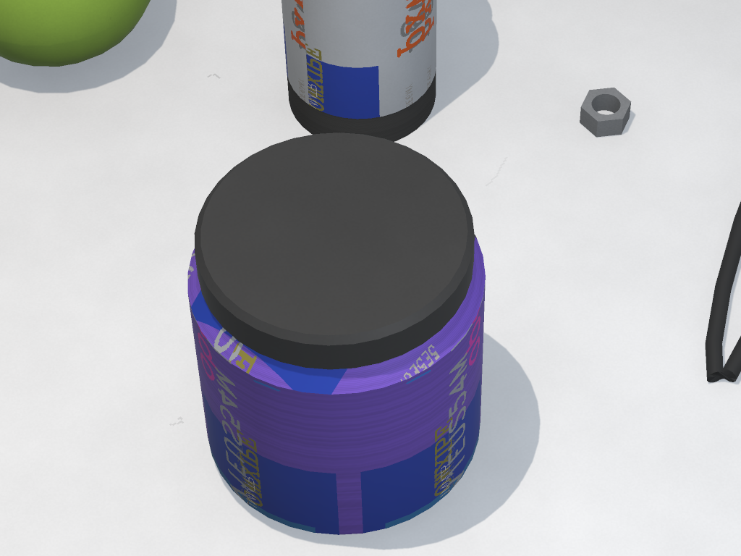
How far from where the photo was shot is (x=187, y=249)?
0.733 metres

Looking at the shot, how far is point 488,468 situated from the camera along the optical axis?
67.2 cm

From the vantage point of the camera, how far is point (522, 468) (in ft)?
2.203

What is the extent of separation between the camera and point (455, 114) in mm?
772

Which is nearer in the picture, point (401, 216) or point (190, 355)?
point (401, 216)

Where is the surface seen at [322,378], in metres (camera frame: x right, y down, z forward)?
(-0.014, 0.028, 0.593)

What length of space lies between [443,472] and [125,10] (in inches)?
8.75

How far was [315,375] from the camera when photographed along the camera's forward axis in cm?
59.4

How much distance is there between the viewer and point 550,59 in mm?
789

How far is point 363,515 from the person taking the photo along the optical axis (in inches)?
25.28

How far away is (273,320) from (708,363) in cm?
17.4

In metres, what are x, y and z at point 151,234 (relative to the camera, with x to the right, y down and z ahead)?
(-0.077, -0.015, 0.738)

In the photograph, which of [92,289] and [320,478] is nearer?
[320,478]

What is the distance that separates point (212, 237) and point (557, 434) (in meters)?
0.144

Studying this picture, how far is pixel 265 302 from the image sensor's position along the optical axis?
590 millimetres

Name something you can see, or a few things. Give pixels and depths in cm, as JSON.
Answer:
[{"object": "jar", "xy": [339, 331], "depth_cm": 58.2}]

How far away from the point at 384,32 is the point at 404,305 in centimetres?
16.1

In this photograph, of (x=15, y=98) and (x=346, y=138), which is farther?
(x=15, y=98)
